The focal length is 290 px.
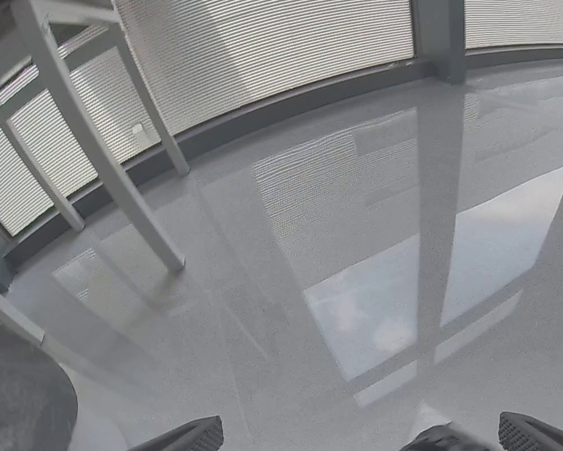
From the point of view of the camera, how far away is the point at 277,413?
0.230 meters

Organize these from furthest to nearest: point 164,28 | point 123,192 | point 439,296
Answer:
point 164,28 > point 123,192 > point 439,296

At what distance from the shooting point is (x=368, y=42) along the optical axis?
82.9 cm

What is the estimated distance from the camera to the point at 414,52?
0.870 meters

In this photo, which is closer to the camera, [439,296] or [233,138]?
[439,296]

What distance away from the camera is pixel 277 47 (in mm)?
789

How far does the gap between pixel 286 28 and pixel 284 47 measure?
5.6 cm

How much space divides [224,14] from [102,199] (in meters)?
0.565

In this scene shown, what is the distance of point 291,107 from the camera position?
2.605ft

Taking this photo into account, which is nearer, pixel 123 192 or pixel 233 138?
pixel 123 192

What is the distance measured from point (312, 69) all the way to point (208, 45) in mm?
296

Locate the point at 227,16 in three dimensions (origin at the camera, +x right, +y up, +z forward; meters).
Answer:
(-0.166, 0.549, 0.723)

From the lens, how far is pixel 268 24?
755 mm

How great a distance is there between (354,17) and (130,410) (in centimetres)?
103.2

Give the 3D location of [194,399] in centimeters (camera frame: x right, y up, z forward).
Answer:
(-9.7, -17.1, 27.2)

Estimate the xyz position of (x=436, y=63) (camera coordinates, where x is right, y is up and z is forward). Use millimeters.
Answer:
(468, 545, 821)

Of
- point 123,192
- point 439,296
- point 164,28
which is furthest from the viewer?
point 164,28

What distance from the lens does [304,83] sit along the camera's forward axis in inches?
33.58

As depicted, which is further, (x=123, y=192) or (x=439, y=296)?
(x=123, y=192)

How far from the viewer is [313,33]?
0.790 m

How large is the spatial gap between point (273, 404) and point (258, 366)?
44 mm

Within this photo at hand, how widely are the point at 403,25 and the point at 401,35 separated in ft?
0.114

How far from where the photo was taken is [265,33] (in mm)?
765
